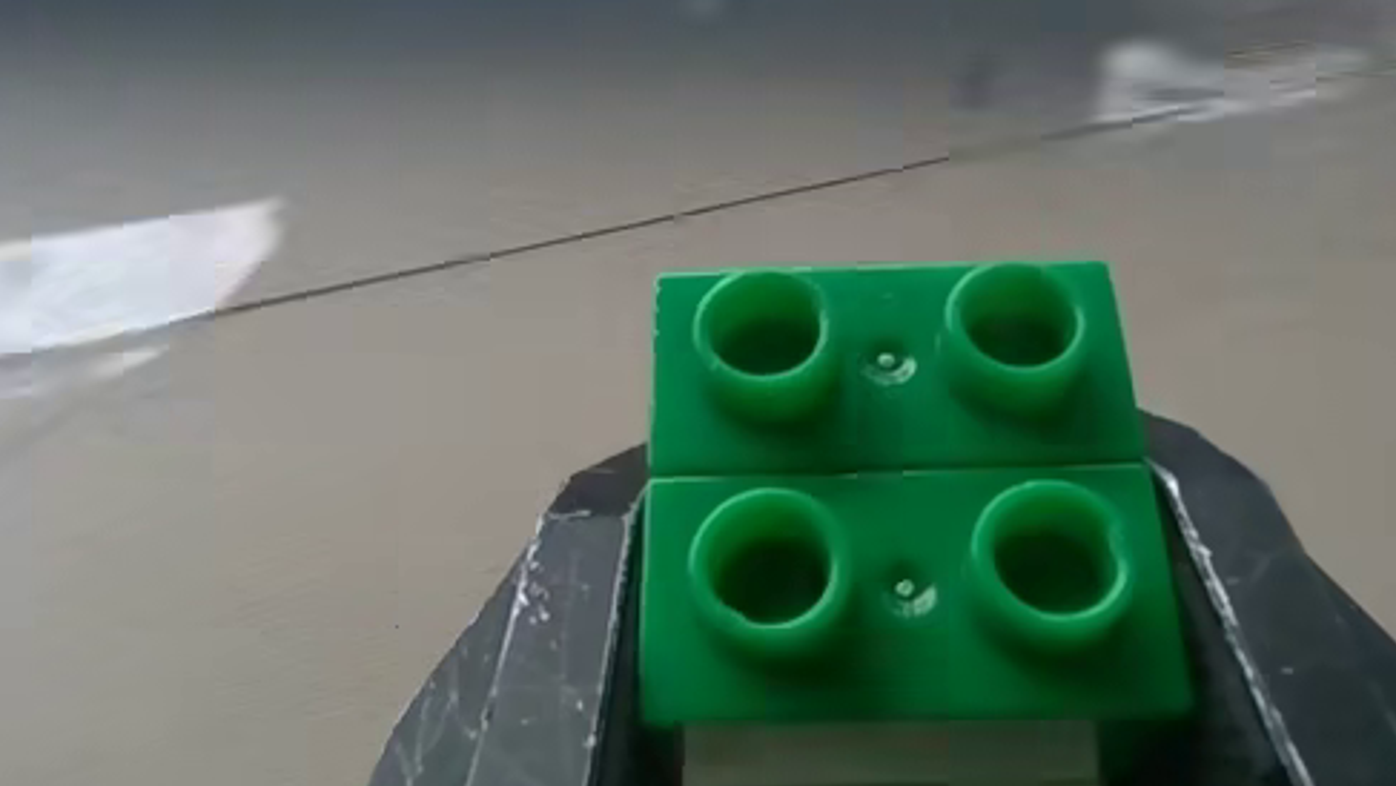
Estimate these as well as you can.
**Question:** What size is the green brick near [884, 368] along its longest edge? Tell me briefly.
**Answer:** It's about 32 mm long.

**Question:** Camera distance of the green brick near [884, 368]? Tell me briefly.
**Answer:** Roughly 79 mm.

